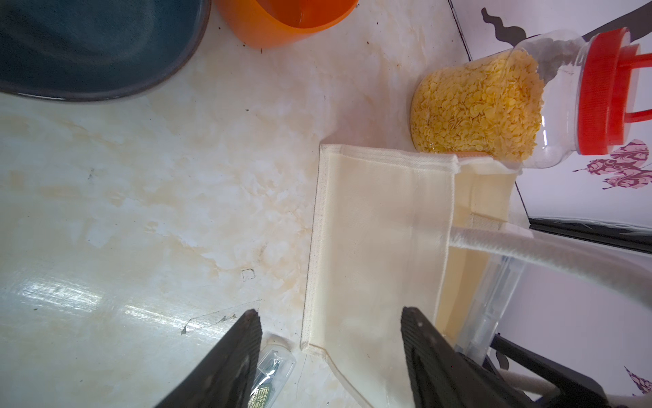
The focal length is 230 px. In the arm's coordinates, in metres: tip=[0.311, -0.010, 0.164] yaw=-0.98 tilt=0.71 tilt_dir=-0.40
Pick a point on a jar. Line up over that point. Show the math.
Jar: at (533, 104)
Going straight down, the gripper lands at: (235, 239)
Gap right in the picture ≈ 0.269 m
Gap up in the picture ≈ 0.124 m
Picture right, in the arm's axes = (cos(yaw), sin(yaw)) = (cos(-0.98), sin(-0.98)) = (0.557, -0.830)
Picture up, in the arm's axes = (-sin(yaw), cos(yaw)) = (0.830, 0.557)
Move = gap right × picture right + gap up × picture up = 0.269 × (0.557, -0.830) + 0.124 × (0.830, 0.557) = (0.253, -0.154) m
New position = tip + move = (0.311, -0.010) + (0.253, -0.154) = (0.564, -0.164) m
Length of the move = √(0.253² + (-0.154)²) = 0.296 m
Already lined up (within 0.02 m)? 0.296 ≥ 0.02, so no
